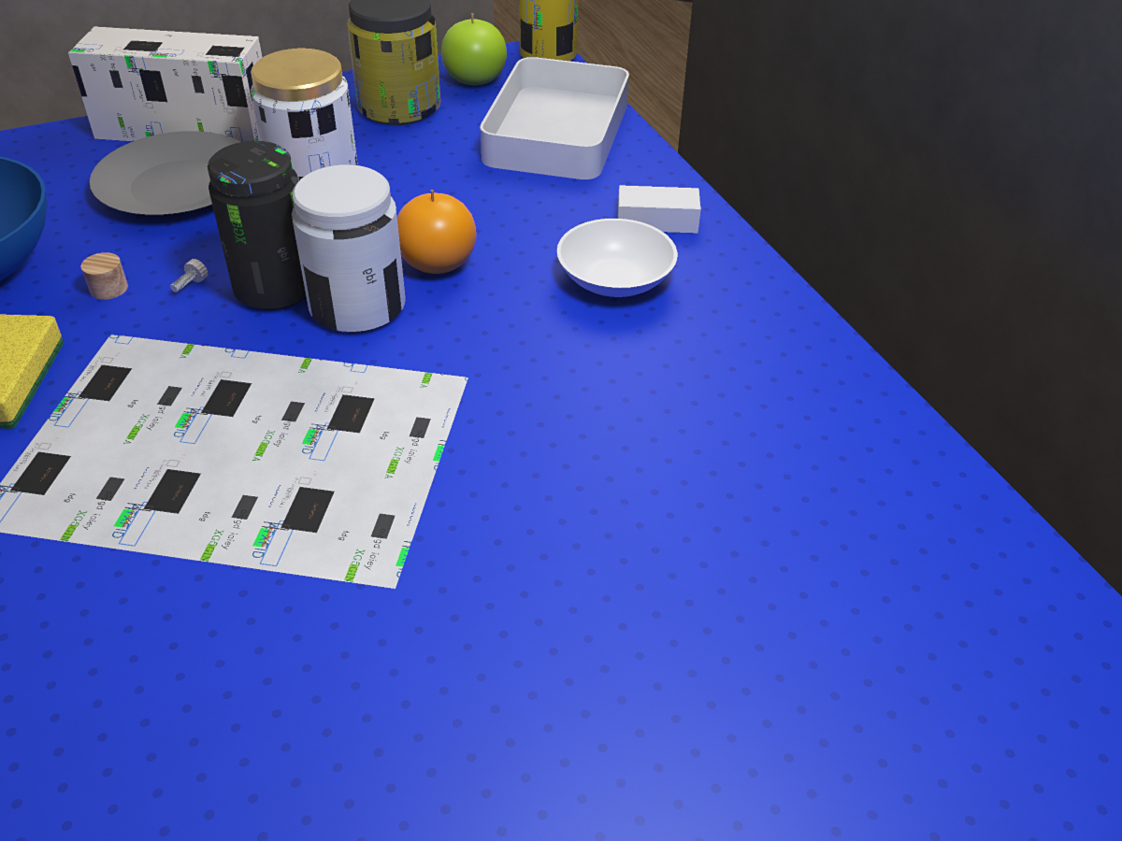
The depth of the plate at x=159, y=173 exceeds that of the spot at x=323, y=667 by 401 mm.
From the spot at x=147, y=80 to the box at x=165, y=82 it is 19 mm.
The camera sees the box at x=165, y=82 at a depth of 1058 mm.
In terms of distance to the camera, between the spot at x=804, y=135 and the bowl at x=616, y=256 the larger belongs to the spot at x=804, y=135.
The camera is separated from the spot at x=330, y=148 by 1007 mm.
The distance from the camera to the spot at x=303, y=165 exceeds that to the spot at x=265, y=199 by 173 mm.
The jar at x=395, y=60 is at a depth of 1086 mm.
